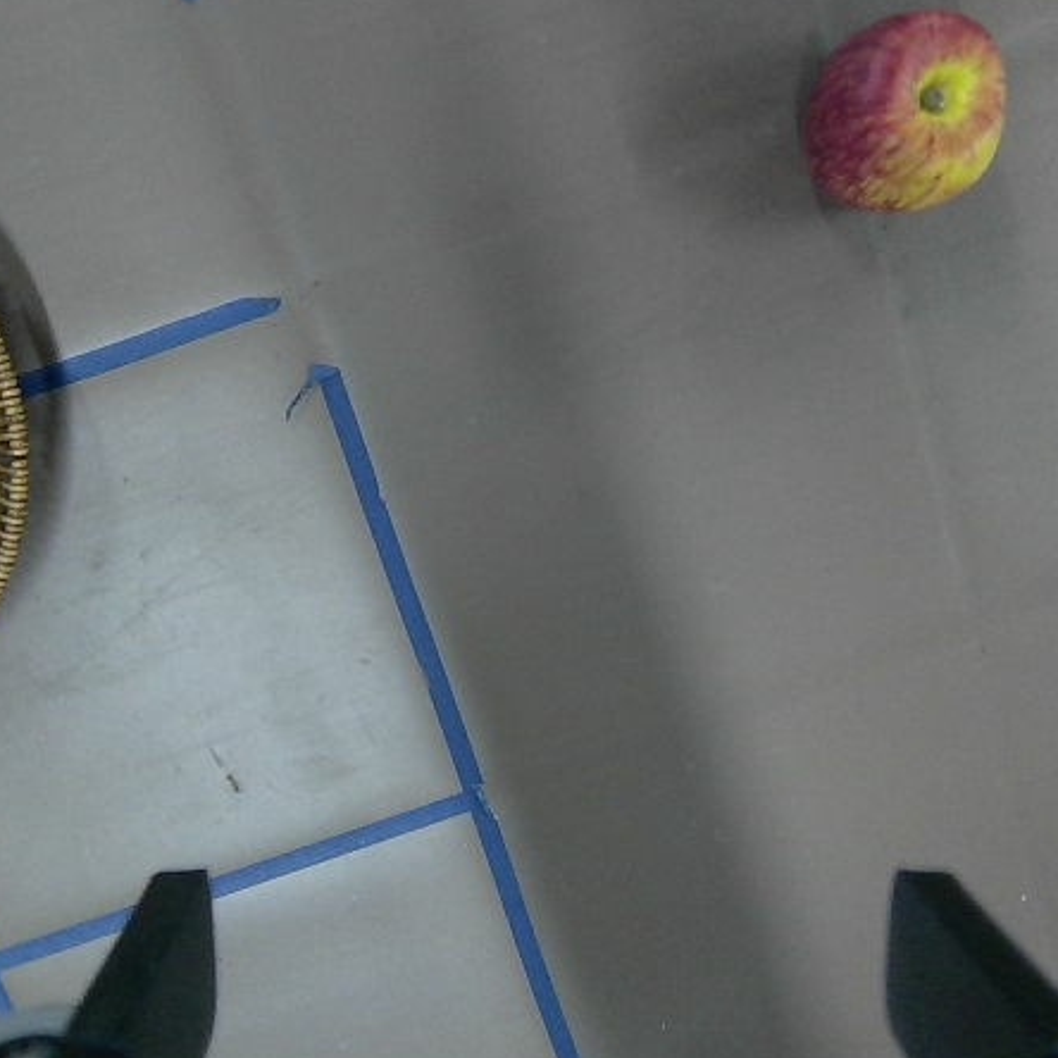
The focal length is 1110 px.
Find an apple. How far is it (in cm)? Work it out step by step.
Position in the image: (909, 98)
Endpoints: (904, 15), (904, 210)
Size in pixels = 210 - 15 = 195 px
Real size ≈ 6.8 cm
Distance = focal length * real size / size in pixels = 1110 * 6.8 / 195 = 38.7 cm
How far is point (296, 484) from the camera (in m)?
0.463
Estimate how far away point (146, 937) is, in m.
0.122
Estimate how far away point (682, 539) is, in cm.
47.7
